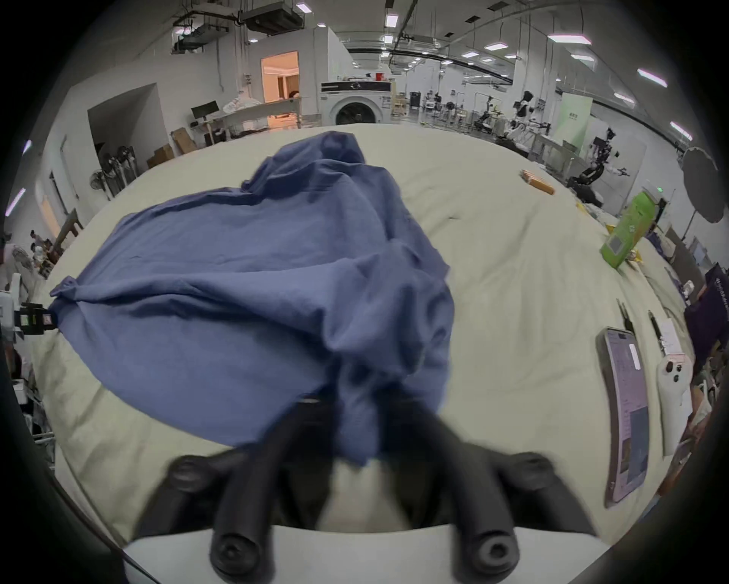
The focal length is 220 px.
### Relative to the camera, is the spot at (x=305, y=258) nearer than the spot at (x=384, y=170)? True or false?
true

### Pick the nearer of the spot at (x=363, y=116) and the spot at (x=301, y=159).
the spot at (x=301, y=159)

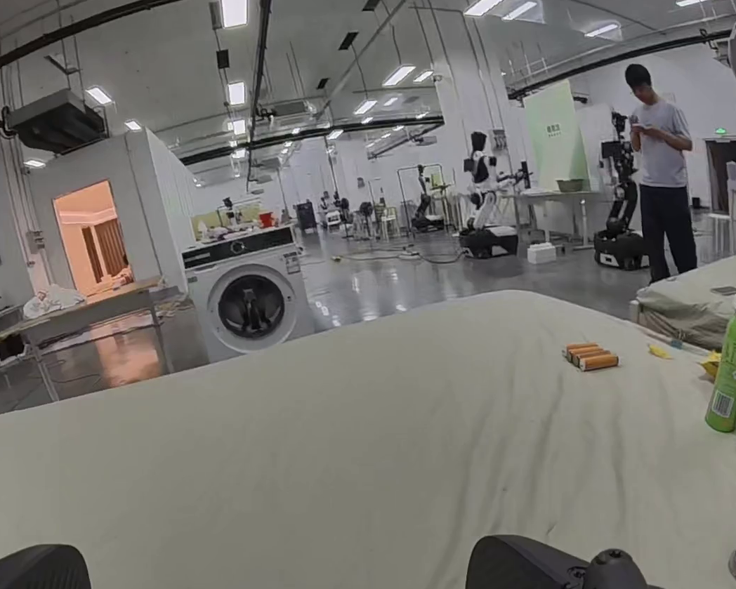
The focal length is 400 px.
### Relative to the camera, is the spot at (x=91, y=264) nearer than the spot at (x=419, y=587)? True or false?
false

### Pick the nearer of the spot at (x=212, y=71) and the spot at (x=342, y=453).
the spot at (x=342, y=453)

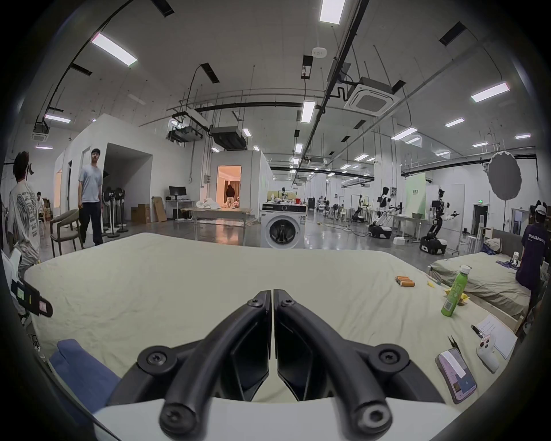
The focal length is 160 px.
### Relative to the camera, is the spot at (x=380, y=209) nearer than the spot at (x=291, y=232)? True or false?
false

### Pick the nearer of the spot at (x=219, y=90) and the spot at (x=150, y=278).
the spot at (x=150, y=278)

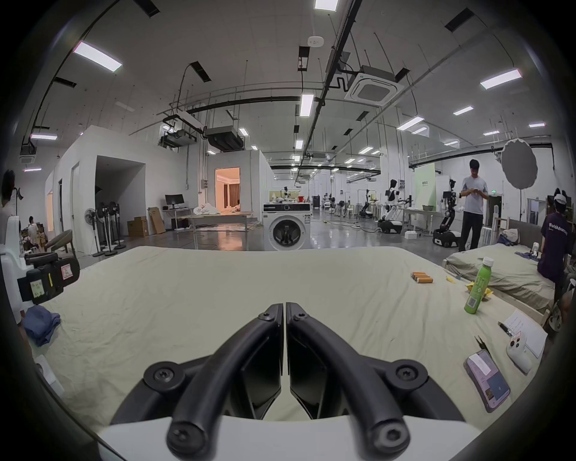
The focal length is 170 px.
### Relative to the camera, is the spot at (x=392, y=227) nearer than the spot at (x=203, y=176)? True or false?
true

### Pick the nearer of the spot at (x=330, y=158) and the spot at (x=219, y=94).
the spot at (x=219, y=94)

